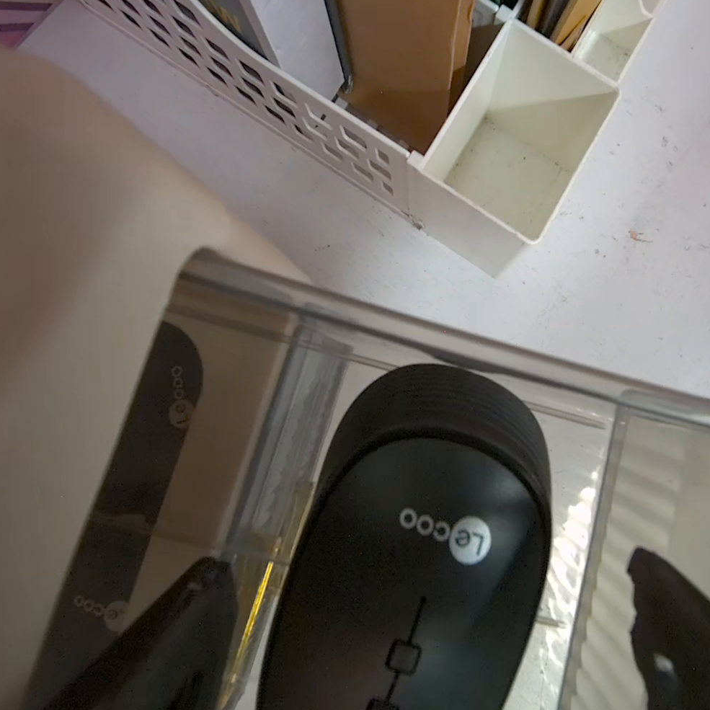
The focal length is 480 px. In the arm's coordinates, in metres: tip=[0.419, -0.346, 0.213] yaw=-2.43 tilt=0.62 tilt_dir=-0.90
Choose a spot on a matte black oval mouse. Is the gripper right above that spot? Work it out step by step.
Matte black oval mouse: at (406, 642)
Going straight down, the gripper lands at: (415, 454)
Gap right in the image ≈ -0.004 m
Gap up in the image ≈ -0.011 m
Image right, in the arm's axes = (cos(yaw), sin(yaw)) = (cos(-2.43), sin(-2.43)) = (-0.757, -0.653)
Image up, in the arm's axes = (-sin(yaw), cos(yaw)) = (0.653, -0.757)
Move = gap right × image right + gap up × image up = -0.004 × (-0.757, -0.653) + (-0.011) × (0.653, -0.757) = (-0.004, 0.011) m
New position = tip + move = (0.419, -0.346) + (-0.004, 0.011) = (0.415, -0.335) m
Length of the move = √((-0.004)² + 0.011²) = 0.012 m
Lined up (within 0.02 m)? 0.012 < 0.02, so yes
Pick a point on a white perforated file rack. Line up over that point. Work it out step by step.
White perforated file rack: at (255, 75)
Going straight down, the gripper lands at: (415, 454)
Gap right in the image ≈ -0.084 m
Gap up in the image ≈ 0.187 m
Image right, in the arm's axes = (cos(yaw), sin(yaw)) = (cos(-2.43), sin(-2.43)) = (-0.757, -0.653)
Image up, in the arm's axes = (-sin(yaw), cos(yaw)) = (0.653, -0.757)
Move = gap right × image right + gap up × image up = -0.084 × (-0.757, -0.653) + 0.187 × (0.653, -0.757) = (0.186, -0.087) m
New position = tip + move = (0.419, -0.346) + (0.186, -0.087) = (0.605, -0.433) m
Length of the move = √(0.186² + (-0.087)²) = 0.205 m
Already lined up (within 0.02 m)? 0.205 ≥ 0.02, so no
